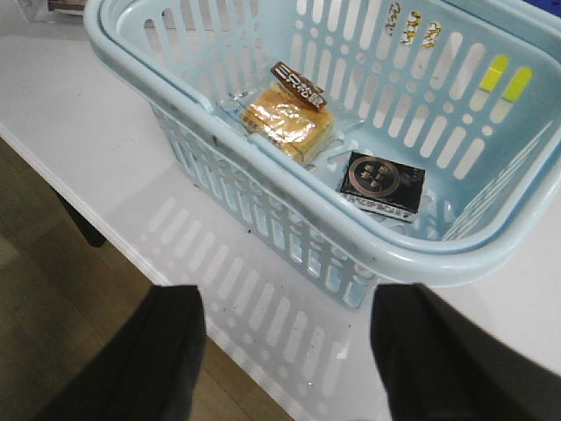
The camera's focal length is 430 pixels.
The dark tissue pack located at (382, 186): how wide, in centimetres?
7.1 centimetres, roughly.
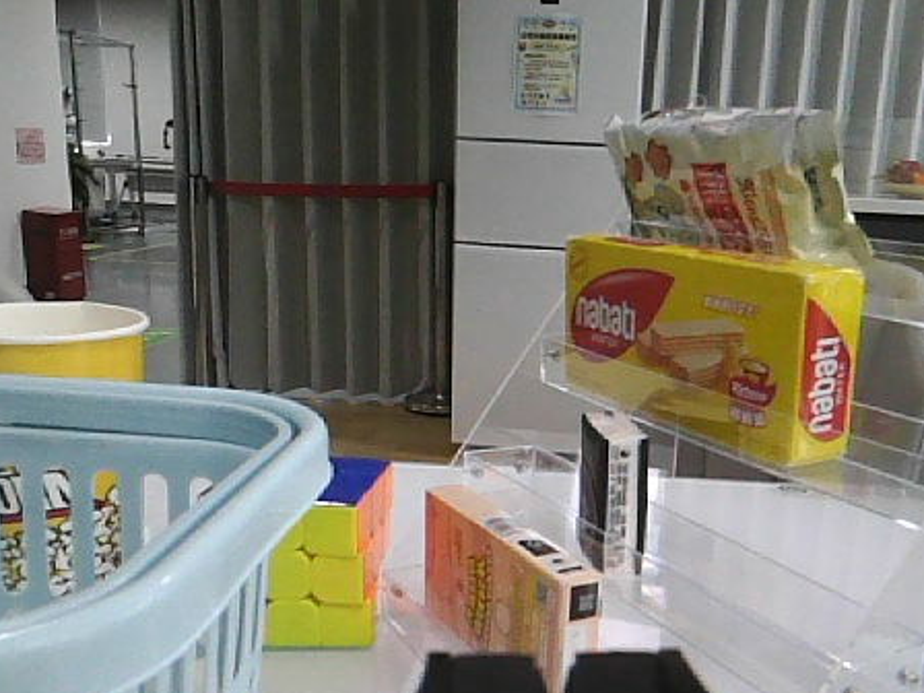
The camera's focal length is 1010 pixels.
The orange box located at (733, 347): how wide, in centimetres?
9.1 centimetres, roughly.
